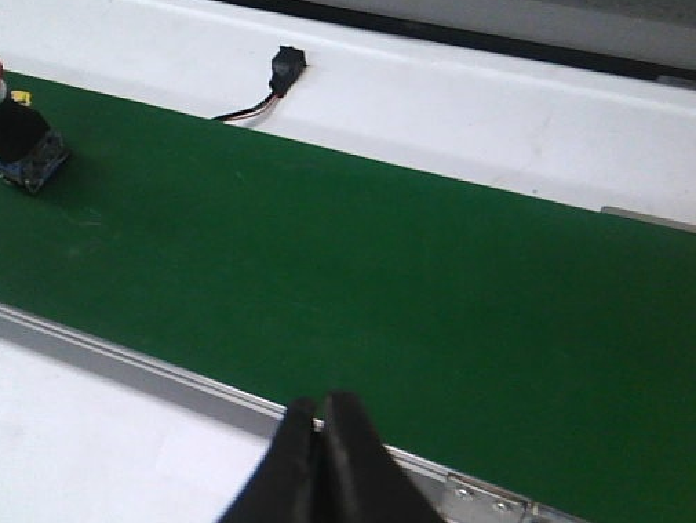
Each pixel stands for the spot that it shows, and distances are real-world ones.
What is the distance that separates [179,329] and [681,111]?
357 millimetres

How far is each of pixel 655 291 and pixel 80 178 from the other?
0.31 metres

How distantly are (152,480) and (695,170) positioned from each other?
37.3cm

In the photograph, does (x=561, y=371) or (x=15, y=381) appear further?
(x=15, y=381)

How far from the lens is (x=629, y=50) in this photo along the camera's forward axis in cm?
47.9

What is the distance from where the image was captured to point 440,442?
0.953 feet

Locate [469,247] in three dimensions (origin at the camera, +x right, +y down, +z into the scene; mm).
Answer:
(60, -7, 340)

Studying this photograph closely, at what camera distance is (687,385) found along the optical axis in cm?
29.6

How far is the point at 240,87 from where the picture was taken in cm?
51.1

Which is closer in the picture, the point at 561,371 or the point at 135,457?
the point at 561,371

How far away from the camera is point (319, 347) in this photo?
318mm

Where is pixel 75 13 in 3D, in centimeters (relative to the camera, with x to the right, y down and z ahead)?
(-23.3, -21.1, 57.4)

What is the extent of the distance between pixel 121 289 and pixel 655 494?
258 millimetres

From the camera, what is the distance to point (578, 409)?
0.964ft

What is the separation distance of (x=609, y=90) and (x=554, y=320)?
23.4cm

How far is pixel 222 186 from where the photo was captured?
14.69 inches

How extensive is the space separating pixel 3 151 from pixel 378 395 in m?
0.23

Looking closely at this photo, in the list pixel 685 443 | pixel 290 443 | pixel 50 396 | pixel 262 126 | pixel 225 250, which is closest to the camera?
pixel 290 443

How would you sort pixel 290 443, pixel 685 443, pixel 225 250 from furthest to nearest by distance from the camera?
pixel 225 250 → pixel 685 443 → pixel 290 443

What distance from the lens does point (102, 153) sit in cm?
39.3

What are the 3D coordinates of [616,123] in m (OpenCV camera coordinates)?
(0.178, -0.091, 0.463)

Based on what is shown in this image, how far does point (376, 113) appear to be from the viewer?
48.6cm

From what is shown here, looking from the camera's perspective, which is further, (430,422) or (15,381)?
(15,381)
